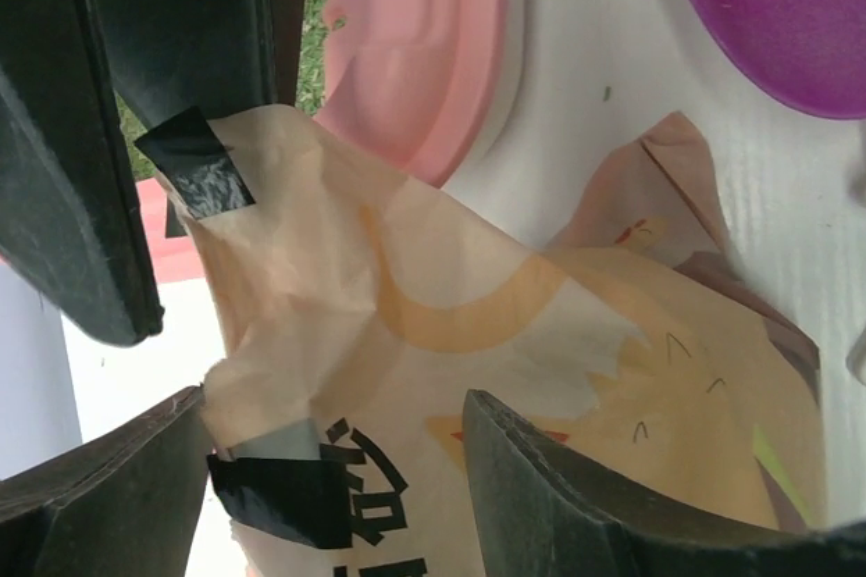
Turn this picture through a full turn: is the magenta scoop at pixel [834, 49] then on the right or left of it? Right
If you swept your gaze across the photo from one side edge to the other, which edge, left or right, should you start from to reach the magenta scoop at pixel [834, 49] as late as possible? Left
